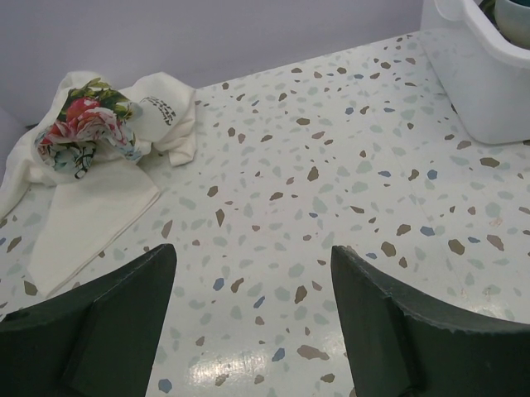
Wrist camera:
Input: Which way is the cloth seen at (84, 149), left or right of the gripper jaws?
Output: left
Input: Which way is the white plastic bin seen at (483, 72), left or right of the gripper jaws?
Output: right
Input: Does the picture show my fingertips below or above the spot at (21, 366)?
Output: above
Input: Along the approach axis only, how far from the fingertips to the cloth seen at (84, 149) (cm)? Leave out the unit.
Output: 27.1
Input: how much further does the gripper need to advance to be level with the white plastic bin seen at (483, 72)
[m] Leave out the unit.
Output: 0.251
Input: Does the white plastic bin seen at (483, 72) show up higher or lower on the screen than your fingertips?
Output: higher
